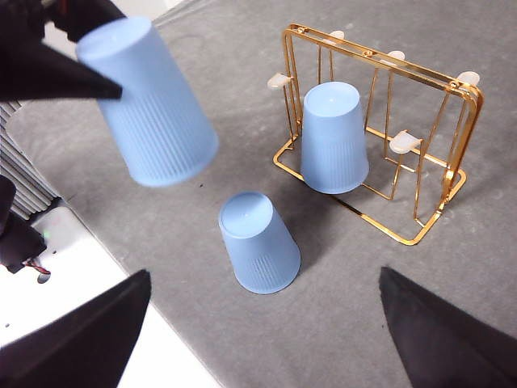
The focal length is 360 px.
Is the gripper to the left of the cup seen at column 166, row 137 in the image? no
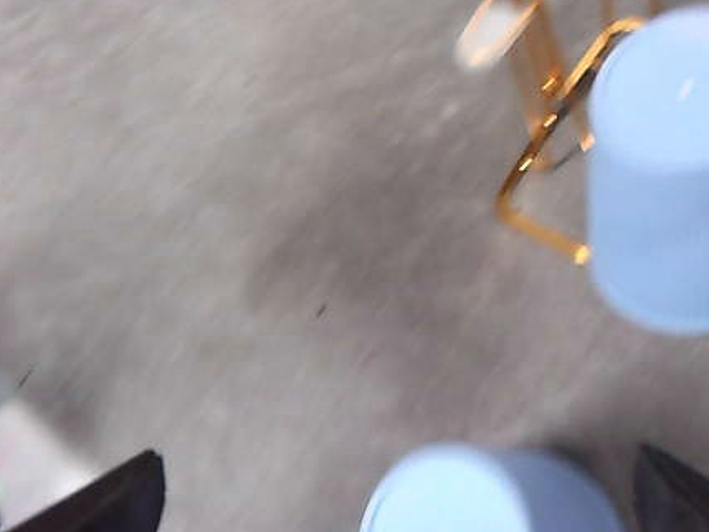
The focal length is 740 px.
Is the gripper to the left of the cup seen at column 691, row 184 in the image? yes
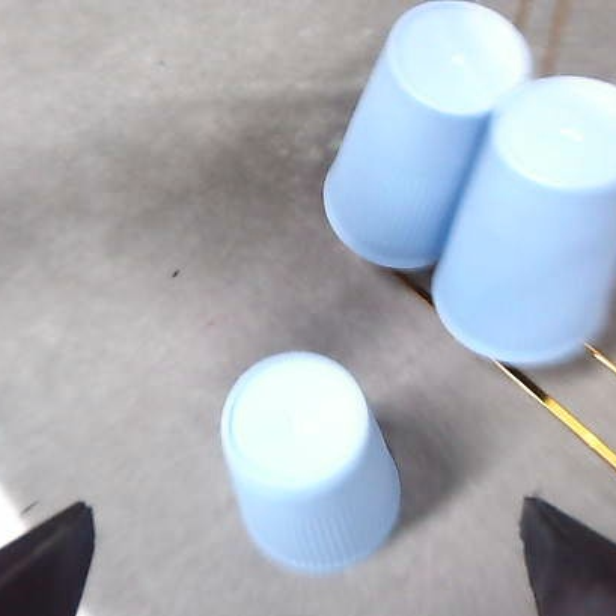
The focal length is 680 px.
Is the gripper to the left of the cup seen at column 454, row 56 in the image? yes
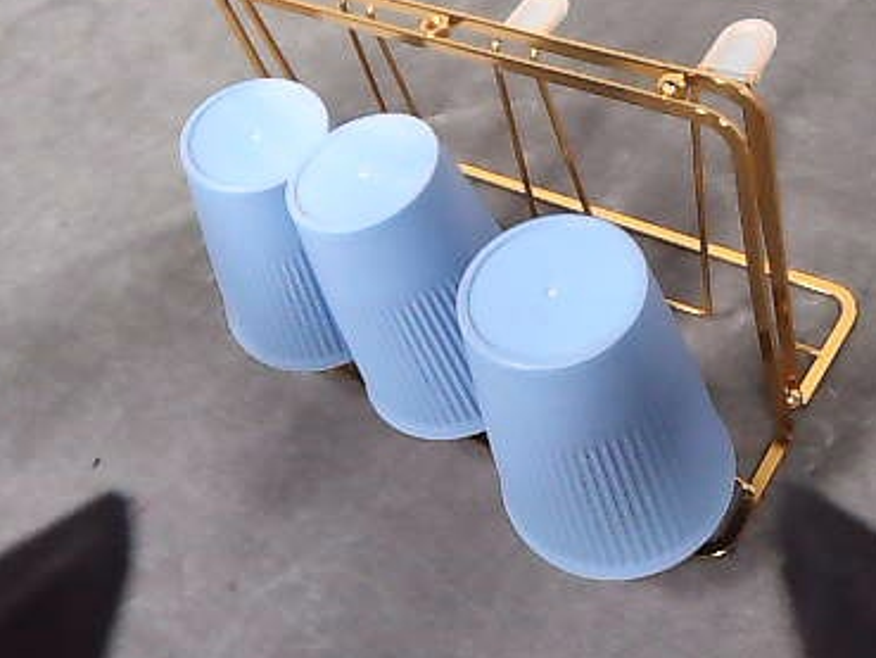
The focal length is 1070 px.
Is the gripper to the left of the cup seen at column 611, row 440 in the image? yes
